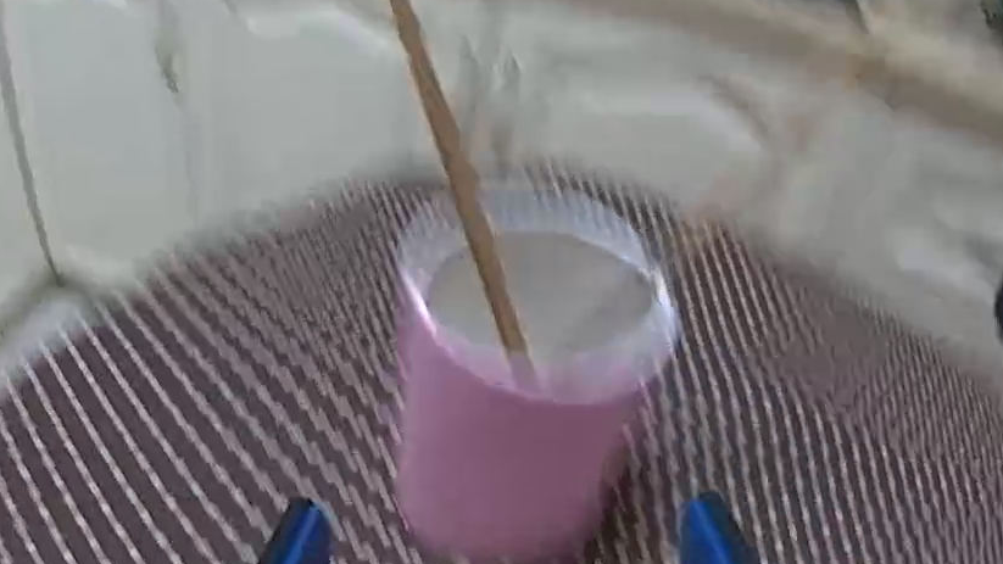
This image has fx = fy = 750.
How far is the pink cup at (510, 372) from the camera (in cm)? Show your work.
Real span ≈ 7.1 cm
Endpoints: (400, 372), (658, 374)
Apparent span = √((658 - 400)² + (374 - 372)²) = 258 px
Distance = focal length · real span / apparent span = 750 · 7.1 / 258 = 20.6 cm
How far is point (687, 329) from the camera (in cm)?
37.7
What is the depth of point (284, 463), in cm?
28.5
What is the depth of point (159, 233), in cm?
105.9
